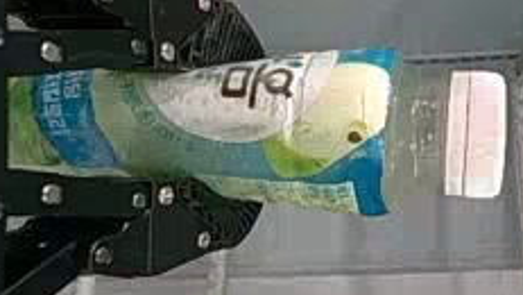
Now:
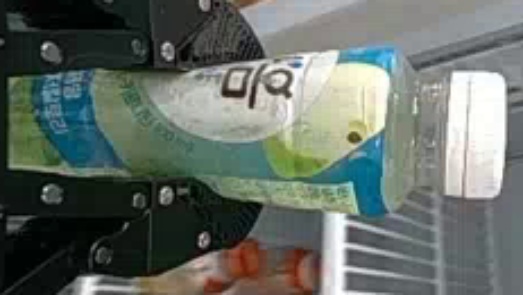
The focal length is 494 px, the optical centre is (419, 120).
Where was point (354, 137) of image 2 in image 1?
moved
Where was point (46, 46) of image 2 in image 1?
on the gripper
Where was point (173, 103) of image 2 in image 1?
moved
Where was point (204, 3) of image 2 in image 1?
on the gripper
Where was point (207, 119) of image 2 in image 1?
moved
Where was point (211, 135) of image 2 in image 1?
moved
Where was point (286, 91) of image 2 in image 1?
moved
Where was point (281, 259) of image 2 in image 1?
out of view
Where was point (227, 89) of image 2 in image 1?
moved
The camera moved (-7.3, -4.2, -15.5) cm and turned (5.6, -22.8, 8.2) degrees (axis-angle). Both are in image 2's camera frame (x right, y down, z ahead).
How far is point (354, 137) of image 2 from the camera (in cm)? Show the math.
Match in image 1: it moved, so can't triangulate
Estimated depth ~ 13.5 cm
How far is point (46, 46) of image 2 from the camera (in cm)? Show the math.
Match in image 1: it moves with the camera, so can't triangulate
Estimated depth ~ 10.3 cm
